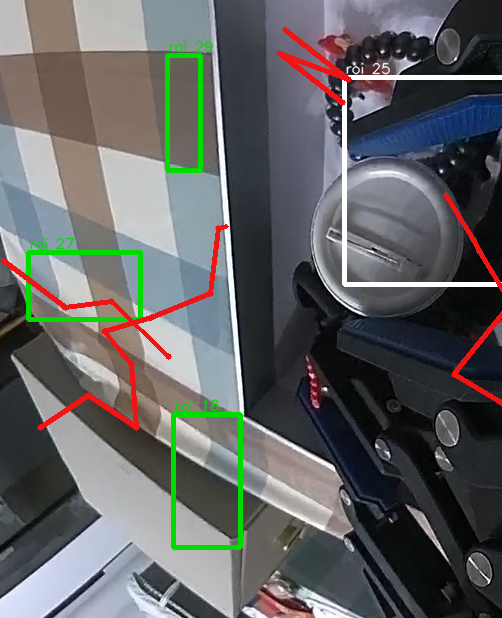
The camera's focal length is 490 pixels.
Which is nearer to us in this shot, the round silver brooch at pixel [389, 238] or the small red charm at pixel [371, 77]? For the round silver brooch at pixel [389, 238] versus the small red charm at pixel [371, 77], closer to the camera is the round silver brooch.
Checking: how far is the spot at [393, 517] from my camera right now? Along the camera's viewing axis, the spot at [393, 517] is 0.165 metres out.
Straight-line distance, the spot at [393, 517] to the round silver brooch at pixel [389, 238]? Going straight from the spot at [393, 517] to the round silver brooch at pixel [389, 238] covers 0.106 metres.
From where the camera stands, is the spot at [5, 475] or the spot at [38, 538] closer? When the spot at [5, 475] and the spot at [38, 538] are compared by distance to the camera, the closer is the spot at [5, 475].
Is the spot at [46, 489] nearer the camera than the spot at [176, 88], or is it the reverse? Comparing the spot at [46, 489] with the spot at [176, 88], the nearer to the camera is the spot at [176, 88].
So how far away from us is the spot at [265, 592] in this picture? The estimated depth of the spot at [265, 592] from the camera is 0.898 metres.
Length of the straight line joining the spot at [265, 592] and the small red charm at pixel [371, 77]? The Euclidean distance from the spot at [265, 592] to the small red charm at pixel [371, 77] measures 1.001 metres.
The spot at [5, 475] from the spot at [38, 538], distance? A string stretched from the spot at [5, 475] to the spot at [38, 538] would measure 0.697 metres.
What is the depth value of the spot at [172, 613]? The spot at [172, 613] lies at roughly 1.482 metres from the camera.
